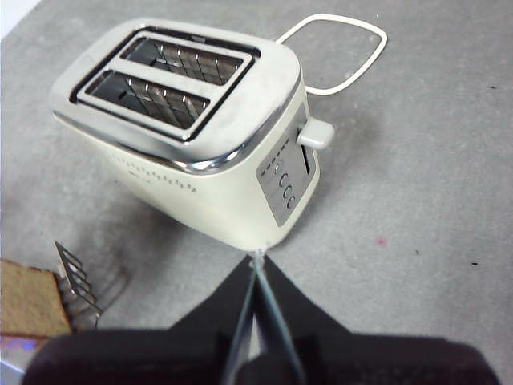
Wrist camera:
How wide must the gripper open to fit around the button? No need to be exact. 3 centimetres
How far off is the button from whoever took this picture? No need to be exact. 32 centimetres
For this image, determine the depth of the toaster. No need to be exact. 29 centimetres
